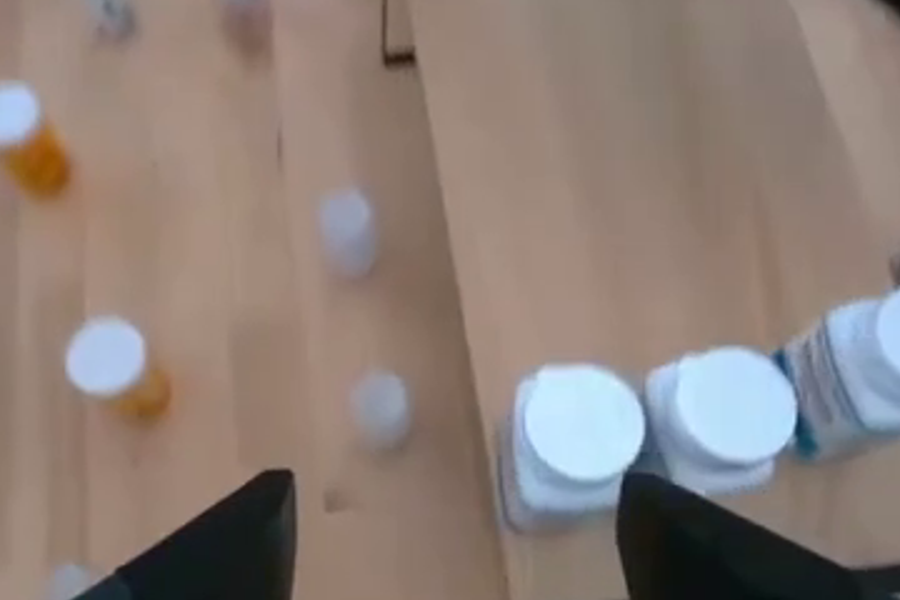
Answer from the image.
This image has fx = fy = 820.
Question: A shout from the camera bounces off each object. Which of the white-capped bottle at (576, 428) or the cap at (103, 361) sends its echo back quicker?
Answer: The white-capped bottle.

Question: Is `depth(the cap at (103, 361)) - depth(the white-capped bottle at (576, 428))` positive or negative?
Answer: Positive.

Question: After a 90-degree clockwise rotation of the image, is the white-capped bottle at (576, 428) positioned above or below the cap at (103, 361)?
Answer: Below.

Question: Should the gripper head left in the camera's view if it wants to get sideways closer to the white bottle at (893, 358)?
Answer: No.

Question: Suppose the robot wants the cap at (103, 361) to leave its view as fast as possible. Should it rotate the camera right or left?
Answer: Right.

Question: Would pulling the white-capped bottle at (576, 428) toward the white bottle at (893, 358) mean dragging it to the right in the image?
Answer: Yes.

